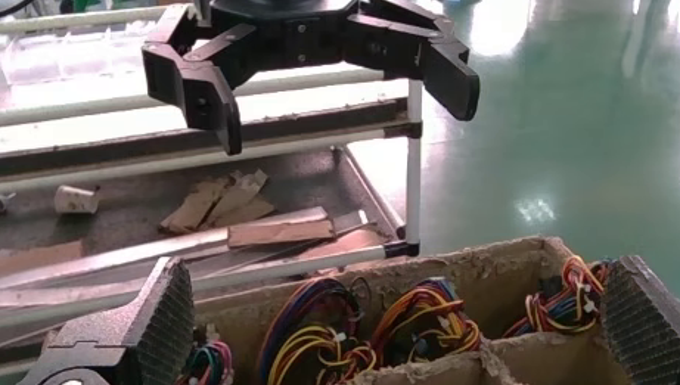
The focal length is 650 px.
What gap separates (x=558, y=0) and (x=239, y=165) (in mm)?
4251

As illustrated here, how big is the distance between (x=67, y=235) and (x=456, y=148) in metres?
1.971

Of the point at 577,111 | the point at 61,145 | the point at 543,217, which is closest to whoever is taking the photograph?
the point at 61,145

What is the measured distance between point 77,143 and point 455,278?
2.616 feet

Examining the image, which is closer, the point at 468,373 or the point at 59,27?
the point at 468,373

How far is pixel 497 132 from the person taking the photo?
3228 mm

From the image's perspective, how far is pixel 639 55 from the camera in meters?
4.098

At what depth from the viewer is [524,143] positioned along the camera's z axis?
3106 mm

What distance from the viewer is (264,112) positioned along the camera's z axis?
1.168m

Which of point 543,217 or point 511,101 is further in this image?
point 511,101

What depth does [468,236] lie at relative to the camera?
2.444 meters

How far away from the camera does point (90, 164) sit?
1093 mm

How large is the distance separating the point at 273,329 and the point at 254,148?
0.728 meters

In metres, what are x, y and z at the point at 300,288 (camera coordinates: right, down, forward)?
(-0.029, 0.071, 0.474)

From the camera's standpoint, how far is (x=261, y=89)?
1117mm

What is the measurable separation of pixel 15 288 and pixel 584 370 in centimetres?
120.3

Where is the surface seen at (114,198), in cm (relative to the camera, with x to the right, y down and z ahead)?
(-61.2, 1.8, 176.4)

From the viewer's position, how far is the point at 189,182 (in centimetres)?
182.4

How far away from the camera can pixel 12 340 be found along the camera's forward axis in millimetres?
1201

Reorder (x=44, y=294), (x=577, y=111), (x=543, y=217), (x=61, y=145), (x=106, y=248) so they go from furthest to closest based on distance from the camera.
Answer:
(x=577, y=111)
(x=543, y=217)
(x=106, y=248)
(x=44, y=294)
(x=61, y=145)

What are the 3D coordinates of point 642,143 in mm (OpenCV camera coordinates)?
(1440, -229, 3044)

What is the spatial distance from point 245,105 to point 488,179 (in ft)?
5.981
